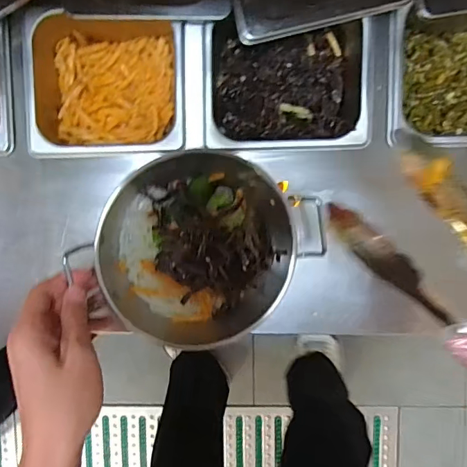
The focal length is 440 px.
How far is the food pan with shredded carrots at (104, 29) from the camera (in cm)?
50.2
